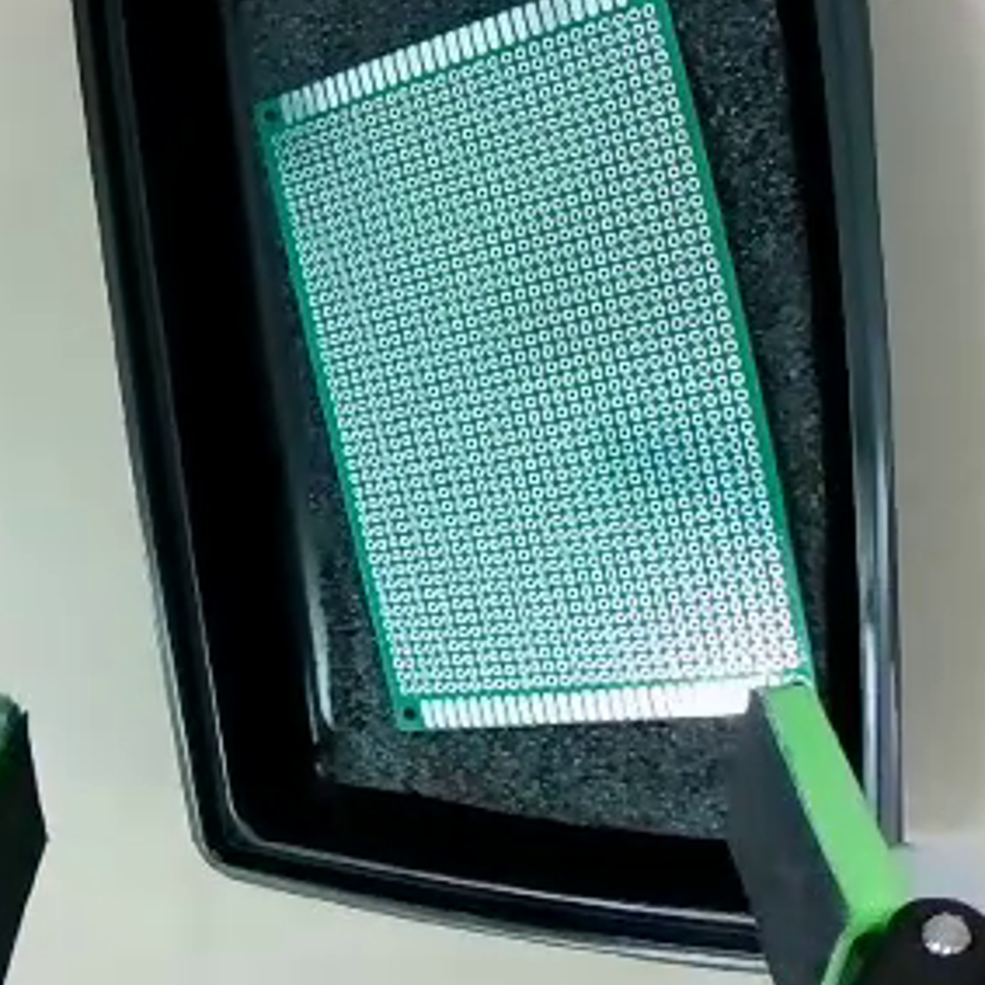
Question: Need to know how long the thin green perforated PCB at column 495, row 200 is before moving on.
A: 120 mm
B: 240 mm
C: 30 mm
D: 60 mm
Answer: A: 120 mm

